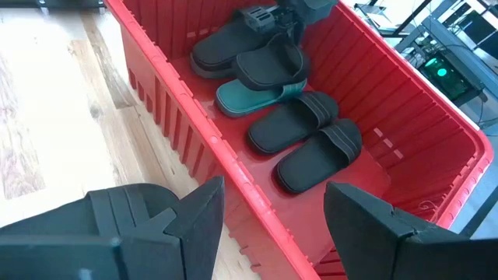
(1) Were the black slide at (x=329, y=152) exchanged with an item placed at the very middle of the picture, in which direction, right or left, would the item be carried?
[1] right
[2] left
Solution: [1]
(2) If this photo were rotated a quarter turn clockwise, which part would the black slide end up in, bottom or top?
[1] bottom
[2] top
Solution: [1]
